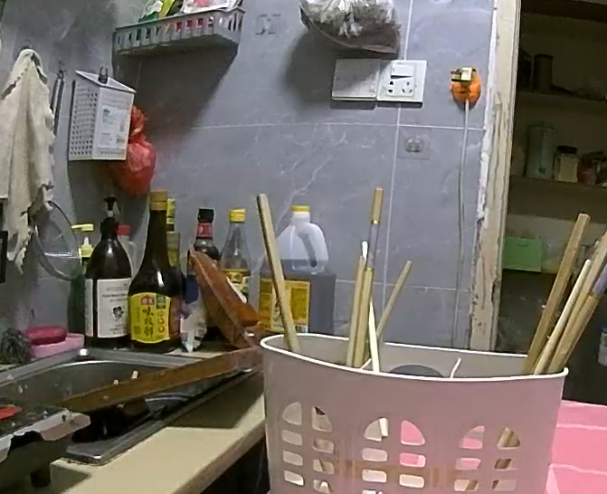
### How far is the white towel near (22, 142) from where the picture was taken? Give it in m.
0.818 m

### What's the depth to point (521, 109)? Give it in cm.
217.0 cm

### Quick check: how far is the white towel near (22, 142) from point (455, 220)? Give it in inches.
30.1 in

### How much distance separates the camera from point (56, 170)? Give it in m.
0.965 m

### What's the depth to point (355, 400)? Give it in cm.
29.8 cm

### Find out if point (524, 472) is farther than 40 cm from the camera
nope

